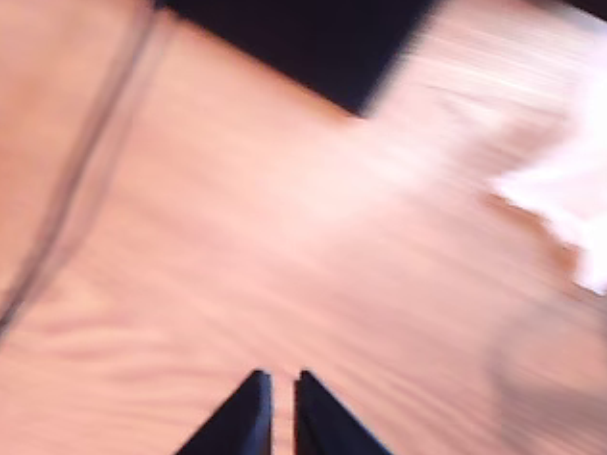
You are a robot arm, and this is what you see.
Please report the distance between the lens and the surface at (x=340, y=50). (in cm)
39.6 centimeters
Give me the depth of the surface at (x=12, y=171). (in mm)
399 millimeters
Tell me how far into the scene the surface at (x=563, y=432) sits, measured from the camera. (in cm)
35.3 centimeters
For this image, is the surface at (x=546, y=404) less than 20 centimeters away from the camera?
No
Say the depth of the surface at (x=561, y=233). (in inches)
14.5 inches
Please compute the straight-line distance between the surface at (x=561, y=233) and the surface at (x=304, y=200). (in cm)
10.9 centimeters
